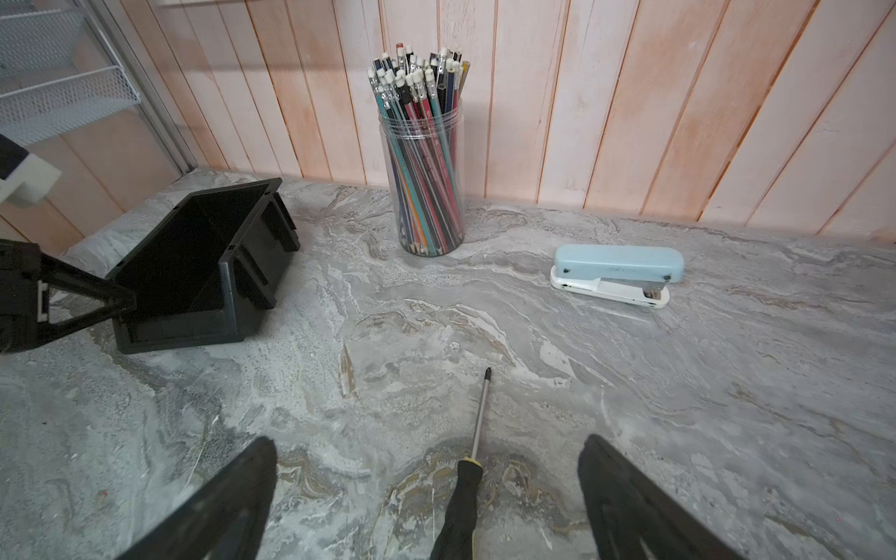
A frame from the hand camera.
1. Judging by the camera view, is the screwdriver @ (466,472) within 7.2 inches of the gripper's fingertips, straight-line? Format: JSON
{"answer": true}
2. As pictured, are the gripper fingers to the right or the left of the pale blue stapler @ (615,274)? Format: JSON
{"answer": "left"}
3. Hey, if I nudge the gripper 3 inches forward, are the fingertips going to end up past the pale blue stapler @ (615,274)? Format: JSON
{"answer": false}
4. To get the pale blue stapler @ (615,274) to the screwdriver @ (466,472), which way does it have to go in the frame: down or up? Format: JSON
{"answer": "down"}
